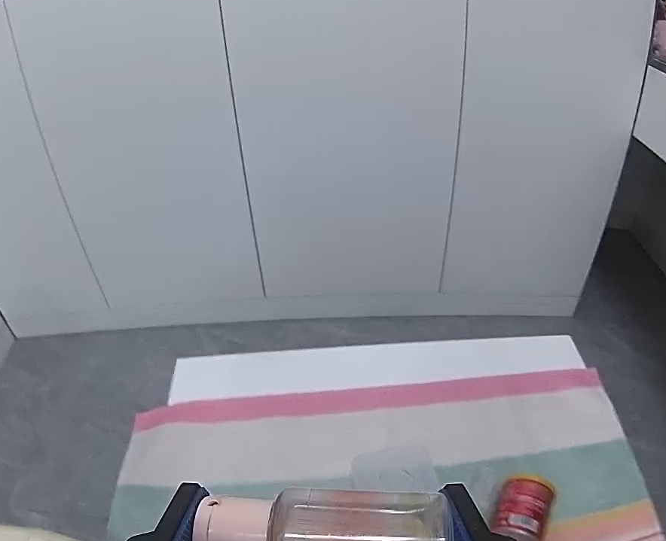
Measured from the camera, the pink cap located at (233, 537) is 8.9 cm away.
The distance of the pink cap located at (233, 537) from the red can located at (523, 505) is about 35.6 cm.
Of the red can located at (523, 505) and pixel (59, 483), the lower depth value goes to the red can located at (523, 505).
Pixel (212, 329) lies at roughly 127.0 cm from the camera.
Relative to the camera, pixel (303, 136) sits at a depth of 96.7 cm.
